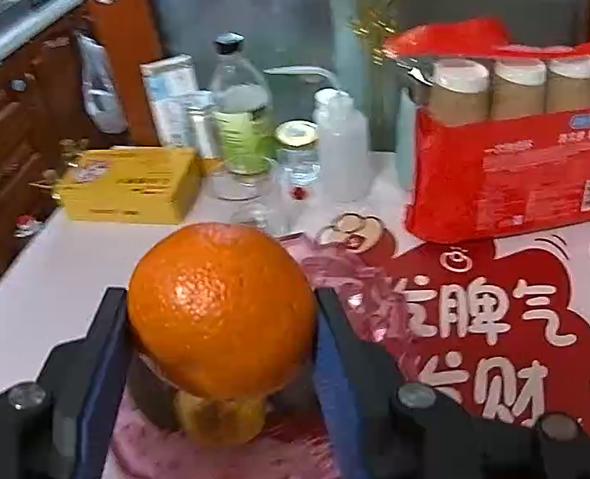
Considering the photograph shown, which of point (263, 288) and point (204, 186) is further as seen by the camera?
point (204, 186)

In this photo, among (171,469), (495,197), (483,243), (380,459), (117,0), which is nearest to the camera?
(380,459)

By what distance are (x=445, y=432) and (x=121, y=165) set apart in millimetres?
636

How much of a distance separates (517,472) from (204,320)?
7.2 centimetres

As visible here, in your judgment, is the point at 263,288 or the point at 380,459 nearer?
the point at 380,459

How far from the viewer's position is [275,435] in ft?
1.327

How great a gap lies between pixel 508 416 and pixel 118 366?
39.2 centimetres

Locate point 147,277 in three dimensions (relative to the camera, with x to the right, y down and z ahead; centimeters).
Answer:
(-3.4, 0.9, 11.3)

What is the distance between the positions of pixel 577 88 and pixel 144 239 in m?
0.526

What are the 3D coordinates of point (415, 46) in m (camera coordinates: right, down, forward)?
(0.116, -0.174, 0.430)

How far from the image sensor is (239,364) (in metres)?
0.110

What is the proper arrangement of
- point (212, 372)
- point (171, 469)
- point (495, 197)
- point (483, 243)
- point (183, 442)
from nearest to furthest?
point (212, 372)
point (171, 469)
point (183, 442)
point (495, 197)
point (483, 243)

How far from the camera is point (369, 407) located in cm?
8.5

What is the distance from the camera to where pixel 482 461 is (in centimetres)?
7.2

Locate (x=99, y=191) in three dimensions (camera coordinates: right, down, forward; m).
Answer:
(-0.251, -0.059, 0.605)

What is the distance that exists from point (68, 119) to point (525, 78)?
5.438ft

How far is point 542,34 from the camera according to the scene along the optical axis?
1.795 feet

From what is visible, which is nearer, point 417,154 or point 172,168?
point 417,154

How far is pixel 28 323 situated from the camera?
20.19 inches

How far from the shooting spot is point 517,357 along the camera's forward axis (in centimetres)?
43.1

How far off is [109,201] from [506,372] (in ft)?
1.654

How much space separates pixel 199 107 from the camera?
61.1 centimetres

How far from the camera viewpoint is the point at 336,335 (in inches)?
4.21
